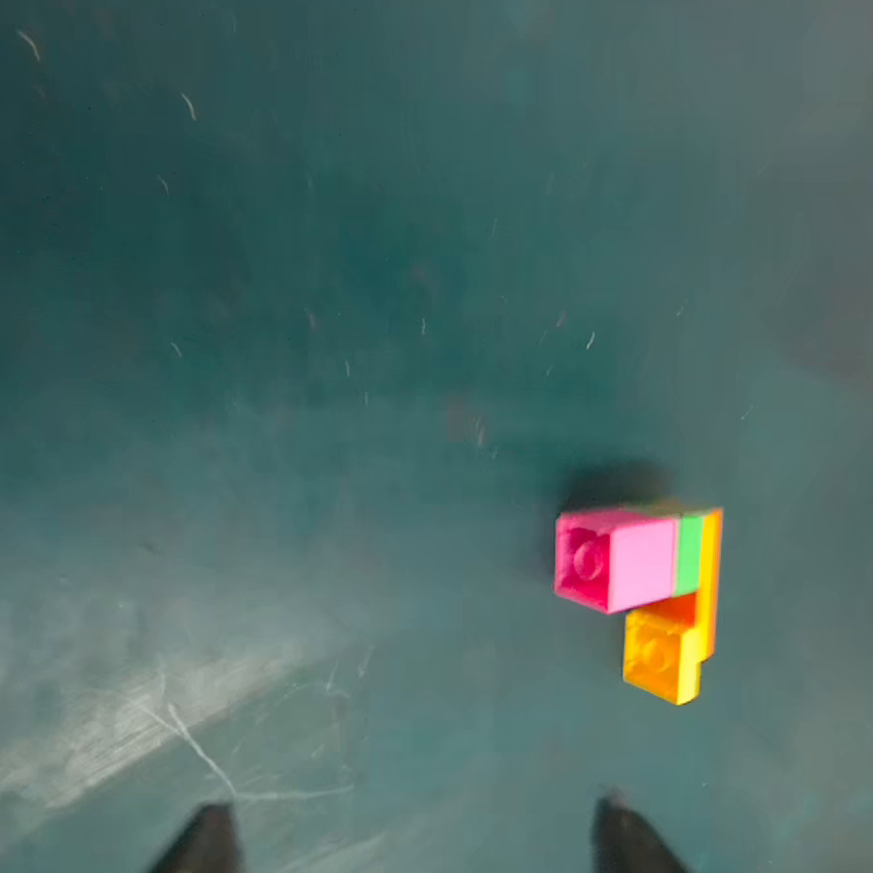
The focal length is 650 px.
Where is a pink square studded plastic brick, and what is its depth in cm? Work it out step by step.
Location: (616, 551)
Edges: (555, 559), (675, 563)
Span in the image = √((675 − 555)² + (563 − 559)²) = 120 px
Physical span ≈ 4.8 cm
Depth = focal length × physical span ÷ span in the image = 650 × 4.8 ÷ 120 = 26.0 cm
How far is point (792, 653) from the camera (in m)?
0.39
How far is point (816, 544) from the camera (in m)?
0.39
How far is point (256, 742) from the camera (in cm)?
21.1
